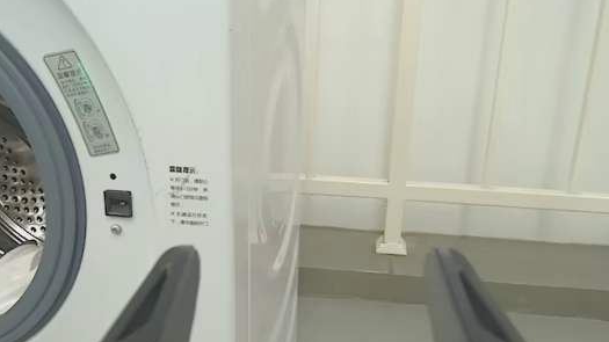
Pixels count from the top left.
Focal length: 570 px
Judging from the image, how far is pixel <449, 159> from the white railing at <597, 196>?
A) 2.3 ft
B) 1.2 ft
B
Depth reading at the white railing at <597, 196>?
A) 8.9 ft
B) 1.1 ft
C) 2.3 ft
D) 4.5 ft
D
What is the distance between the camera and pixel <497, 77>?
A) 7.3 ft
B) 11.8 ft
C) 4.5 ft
C
